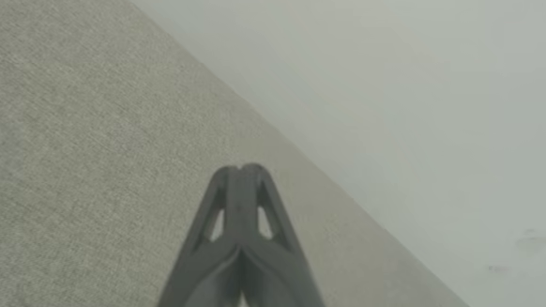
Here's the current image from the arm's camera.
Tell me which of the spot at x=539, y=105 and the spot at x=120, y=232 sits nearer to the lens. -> the spot at x=120, y=232
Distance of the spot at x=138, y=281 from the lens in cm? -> about 22 cm
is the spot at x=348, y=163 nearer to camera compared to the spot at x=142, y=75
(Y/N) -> N
